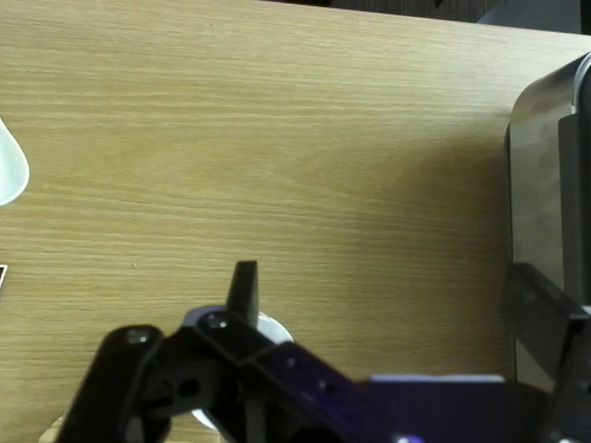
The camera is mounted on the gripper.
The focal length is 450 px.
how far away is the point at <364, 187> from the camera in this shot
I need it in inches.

14.8

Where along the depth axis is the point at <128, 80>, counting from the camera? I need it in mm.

351

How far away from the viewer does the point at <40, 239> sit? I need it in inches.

13.1

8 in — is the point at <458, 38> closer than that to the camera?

Nope.

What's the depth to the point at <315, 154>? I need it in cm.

37.0

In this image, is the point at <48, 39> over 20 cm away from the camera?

Yep.

